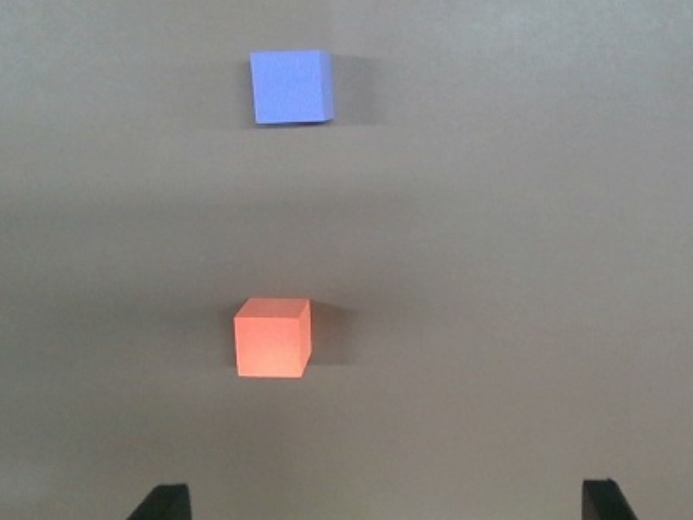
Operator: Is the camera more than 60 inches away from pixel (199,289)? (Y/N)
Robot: N
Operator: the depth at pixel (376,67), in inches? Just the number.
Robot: 25
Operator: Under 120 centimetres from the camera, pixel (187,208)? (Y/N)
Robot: Y
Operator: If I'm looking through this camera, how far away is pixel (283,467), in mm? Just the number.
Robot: 749
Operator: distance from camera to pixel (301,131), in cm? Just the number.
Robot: 65
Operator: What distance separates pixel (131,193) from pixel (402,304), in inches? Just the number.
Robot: 11
